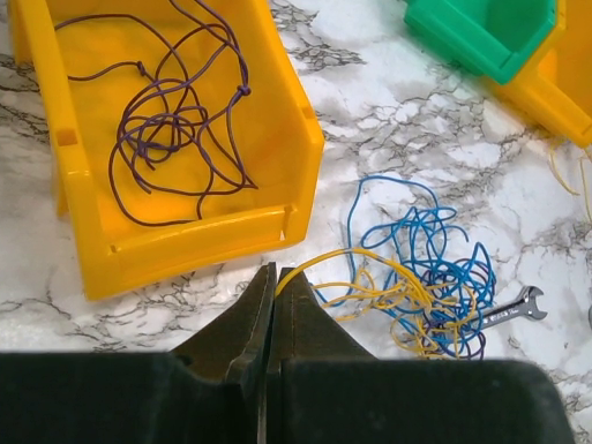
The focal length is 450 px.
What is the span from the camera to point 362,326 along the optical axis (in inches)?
11.72

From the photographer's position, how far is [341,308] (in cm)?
29.4

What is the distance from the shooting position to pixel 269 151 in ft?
0.85

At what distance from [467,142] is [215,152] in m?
0.25

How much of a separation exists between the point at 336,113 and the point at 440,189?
4.31 inches

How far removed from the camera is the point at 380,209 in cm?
33.8

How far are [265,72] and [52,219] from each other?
134 mm

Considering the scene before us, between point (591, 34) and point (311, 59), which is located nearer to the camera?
point (311, 59)

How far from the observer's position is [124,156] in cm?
23.9

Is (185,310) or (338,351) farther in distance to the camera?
(185,310)

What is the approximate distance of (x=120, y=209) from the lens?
9.66 inches

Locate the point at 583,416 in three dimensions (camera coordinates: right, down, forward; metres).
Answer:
(0.240, 0.163, 0.370)

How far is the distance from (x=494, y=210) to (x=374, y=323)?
0.18 m

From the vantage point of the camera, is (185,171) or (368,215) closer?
(185,171)

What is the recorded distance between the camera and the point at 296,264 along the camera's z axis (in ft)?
0.95

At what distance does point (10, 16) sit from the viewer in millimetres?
218

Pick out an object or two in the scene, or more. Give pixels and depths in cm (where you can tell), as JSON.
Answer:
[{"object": "small wrench", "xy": [511, 309], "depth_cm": 36.8}, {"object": "desk", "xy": [414, 113], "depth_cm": 39.3}, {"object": "yellow bin", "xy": [195, 233], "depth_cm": 21.7}, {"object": "cables", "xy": [426, 285]}]

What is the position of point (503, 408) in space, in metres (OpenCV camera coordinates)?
(0.014, 0.013, 0.030)
